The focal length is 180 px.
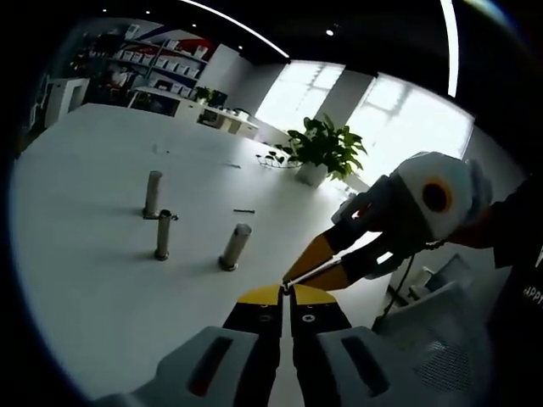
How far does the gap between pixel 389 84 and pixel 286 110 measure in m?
2.242

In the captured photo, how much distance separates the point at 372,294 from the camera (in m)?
0.321

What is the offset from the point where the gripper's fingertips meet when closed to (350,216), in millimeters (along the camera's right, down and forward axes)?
(53, -50, 25)

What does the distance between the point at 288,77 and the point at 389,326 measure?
4.776m

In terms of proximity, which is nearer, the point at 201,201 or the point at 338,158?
the point at 201,201

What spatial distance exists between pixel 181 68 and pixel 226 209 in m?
5.355

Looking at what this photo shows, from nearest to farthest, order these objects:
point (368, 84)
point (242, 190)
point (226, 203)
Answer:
point (226, 203) < point (242, 190) < point (368, 84)

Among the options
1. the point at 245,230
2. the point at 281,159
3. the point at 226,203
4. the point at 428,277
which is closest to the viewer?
the point at 245,230

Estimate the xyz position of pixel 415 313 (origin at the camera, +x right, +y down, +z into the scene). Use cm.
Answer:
(22.7, 18.2, 20.2)

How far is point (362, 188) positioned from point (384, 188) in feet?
7.982

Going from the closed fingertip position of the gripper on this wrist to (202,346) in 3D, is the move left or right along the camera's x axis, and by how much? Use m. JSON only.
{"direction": "left", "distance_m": 0.032}

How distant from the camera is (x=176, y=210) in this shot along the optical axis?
9.97 inches

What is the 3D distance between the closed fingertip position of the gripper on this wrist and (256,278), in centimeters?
12.5

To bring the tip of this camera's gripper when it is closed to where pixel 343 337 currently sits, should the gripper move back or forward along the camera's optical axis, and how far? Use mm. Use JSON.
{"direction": "back", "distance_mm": 64}

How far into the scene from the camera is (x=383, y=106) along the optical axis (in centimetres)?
211.9

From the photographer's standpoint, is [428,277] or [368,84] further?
[368,84]

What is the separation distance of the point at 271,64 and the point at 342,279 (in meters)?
5.686

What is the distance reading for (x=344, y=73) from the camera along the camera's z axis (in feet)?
8.091

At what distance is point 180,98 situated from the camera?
83.49 inches

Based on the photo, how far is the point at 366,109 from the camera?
2296 millimetres

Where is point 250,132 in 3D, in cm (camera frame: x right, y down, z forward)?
(-62.0, -145.2, 328.7)

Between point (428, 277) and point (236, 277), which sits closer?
point (236, 277)

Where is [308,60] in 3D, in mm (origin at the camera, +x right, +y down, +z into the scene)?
(594, -3330, 3069)

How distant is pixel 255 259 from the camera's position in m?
0.261

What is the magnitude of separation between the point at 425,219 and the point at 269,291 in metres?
0.130

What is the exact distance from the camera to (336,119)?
2.589 metres

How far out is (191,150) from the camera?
499 millimetres
